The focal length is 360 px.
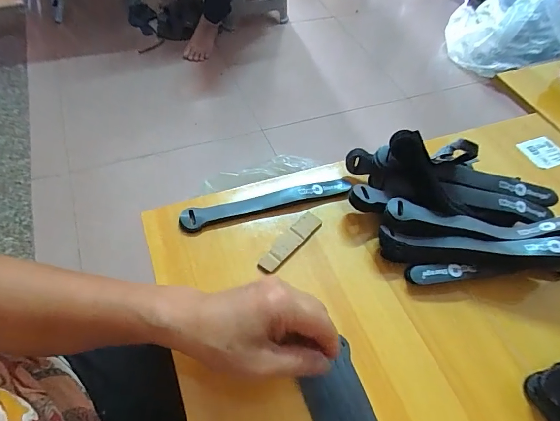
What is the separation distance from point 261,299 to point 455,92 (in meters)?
1.608

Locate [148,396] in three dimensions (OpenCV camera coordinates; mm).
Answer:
(-148, 207, 395)

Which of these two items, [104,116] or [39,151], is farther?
[104,116]

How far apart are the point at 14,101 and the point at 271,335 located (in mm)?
1389

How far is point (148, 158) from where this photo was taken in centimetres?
107.1

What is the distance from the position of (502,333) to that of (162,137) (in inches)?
46.46

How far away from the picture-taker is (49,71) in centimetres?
136.0

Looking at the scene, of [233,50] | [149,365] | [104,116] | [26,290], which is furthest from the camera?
[233,50]

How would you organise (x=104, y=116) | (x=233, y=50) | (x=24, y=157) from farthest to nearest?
(x=233, y=50) → (x=104, y=116) → (x=24, y=157)

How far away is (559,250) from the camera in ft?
1.148

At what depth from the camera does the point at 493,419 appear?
310mm

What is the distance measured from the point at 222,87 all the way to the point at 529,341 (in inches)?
50.71

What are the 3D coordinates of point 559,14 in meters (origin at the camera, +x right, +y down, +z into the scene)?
(1.238, -0.874, 1.639)

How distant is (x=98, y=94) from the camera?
4.394ft

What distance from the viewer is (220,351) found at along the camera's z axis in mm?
239

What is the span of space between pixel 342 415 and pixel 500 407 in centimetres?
13.8

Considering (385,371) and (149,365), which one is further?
(149,365)

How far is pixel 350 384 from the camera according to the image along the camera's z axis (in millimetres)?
307

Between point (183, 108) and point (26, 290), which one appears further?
point (183, 108)

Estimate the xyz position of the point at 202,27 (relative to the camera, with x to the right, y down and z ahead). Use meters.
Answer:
(-0.332, -0.772, 1.473)

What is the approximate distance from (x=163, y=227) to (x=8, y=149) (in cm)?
100.1

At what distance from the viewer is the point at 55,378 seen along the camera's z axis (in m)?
0.314

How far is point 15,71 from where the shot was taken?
126.8 cm
